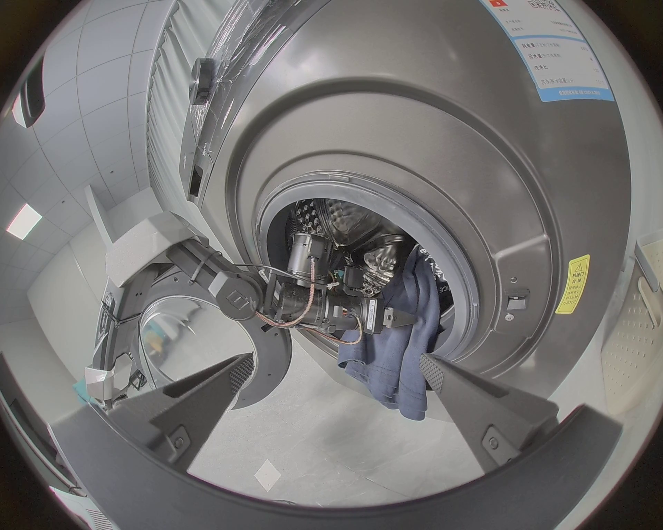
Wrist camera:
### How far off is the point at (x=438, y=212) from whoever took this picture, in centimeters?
Approximately 11.3 centimeters

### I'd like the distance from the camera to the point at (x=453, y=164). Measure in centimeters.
Approximately 8.9 centimeters

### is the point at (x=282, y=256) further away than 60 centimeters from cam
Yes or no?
No

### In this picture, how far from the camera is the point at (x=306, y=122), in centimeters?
Approximately 12.1 centimeters

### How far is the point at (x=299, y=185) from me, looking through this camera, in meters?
Approximately 0.163 meters

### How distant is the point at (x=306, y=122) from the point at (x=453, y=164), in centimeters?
Approximately 11.4 centimeters

